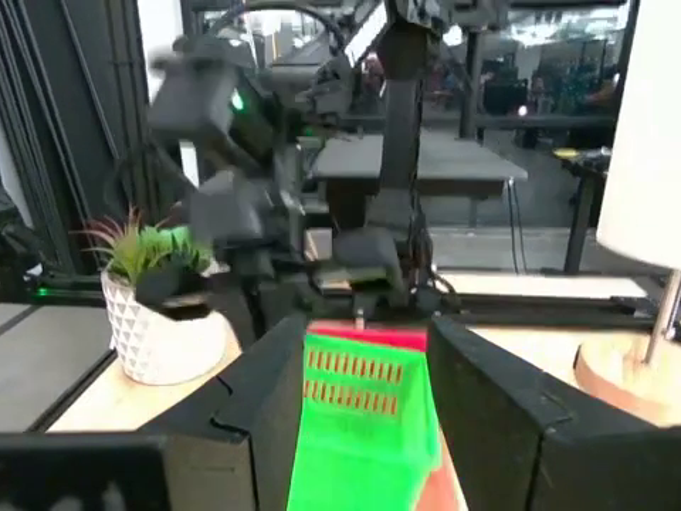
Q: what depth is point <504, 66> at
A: 334.2 cm
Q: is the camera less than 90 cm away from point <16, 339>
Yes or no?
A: yes
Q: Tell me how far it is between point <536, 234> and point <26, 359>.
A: 351.2 cm
